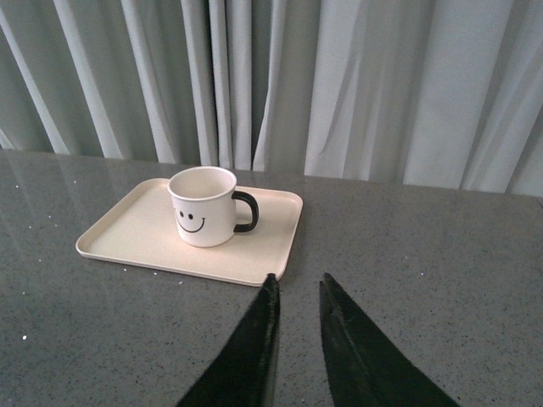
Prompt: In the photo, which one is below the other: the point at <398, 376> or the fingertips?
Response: The point at <398, 376> appears below the fingertips in the photo.

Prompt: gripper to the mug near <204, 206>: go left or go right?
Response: The mug near <204, 206>? left.

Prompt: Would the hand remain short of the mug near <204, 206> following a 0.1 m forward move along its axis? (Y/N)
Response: Y

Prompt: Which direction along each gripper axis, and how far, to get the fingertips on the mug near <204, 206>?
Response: The gripper should go 0.096 m to the left, 0.149 m down and 0.304 m forward.

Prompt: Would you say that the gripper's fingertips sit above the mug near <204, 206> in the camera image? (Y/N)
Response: N.

